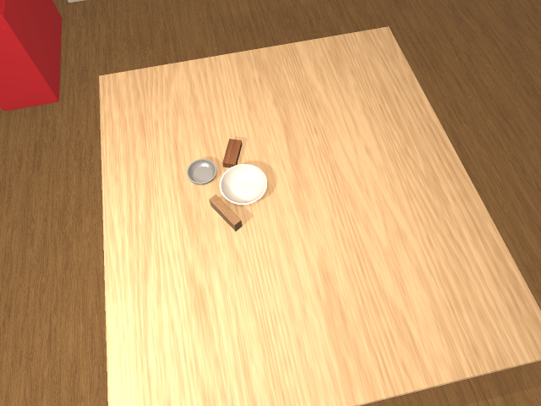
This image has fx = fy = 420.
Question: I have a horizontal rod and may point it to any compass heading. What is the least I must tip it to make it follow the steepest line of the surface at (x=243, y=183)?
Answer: Approx. 0°

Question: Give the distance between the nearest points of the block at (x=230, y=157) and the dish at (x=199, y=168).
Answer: Approx. 1.5 cm

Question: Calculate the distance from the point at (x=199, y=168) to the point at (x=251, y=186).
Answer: Approx. 11.7 cm

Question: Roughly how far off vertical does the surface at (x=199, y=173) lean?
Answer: Approx. 90°

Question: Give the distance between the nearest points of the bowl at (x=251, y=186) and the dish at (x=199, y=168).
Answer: Approx. 1.7 cm

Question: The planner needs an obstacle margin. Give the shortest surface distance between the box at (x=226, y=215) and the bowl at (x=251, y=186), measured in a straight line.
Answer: Approx. 0.9 cm

